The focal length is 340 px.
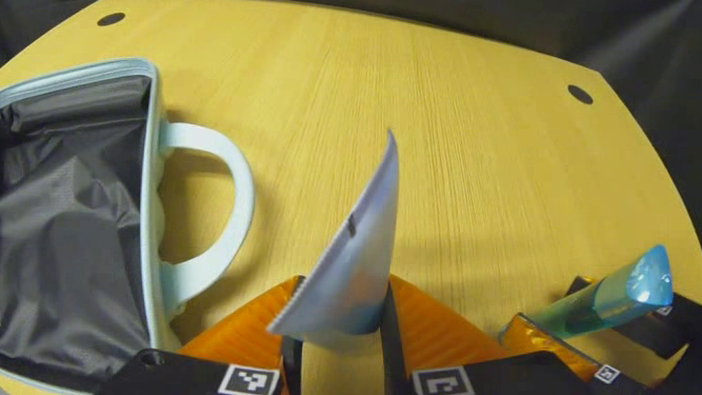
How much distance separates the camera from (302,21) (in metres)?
0.451

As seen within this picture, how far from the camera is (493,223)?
274 mm

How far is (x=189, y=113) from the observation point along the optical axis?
30.1 cm

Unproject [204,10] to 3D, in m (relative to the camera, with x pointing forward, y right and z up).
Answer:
(0.445, -0.252, 0.348)

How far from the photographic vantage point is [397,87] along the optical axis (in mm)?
372

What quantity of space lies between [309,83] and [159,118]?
18.5 cm

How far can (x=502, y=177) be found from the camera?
0.309m

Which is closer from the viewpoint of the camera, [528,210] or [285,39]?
[528,210]

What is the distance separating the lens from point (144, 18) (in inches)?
16.26

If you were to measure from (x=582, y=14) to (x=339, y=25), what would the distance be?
1.466ft

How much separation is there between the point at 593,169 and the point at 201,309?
0.435m

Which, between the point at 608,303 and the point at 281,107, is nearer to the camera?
the point at 608,303

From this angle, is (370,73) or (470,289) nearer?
(470,289)

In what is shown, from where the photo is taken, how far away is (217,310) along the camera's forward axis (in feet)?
0.665

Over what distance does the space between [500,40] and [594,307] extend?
550 mm

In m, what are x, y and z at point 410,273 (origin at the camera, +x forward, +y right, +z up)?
(0.239, 0.043, -0.064)

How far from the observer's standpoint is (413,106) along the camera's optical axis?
0.355 meters

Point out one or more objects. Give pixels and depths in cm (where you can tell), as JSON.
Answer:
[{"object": "pale grey-blue tube", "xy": [360, 243]}, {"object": "small pale-blue suitcase", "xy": [44, 233]}, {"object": "wooden table", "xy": [434, 106], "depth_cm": 36.0}, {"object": "teal bottle", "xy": [602, 296], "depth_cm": 12.9}]
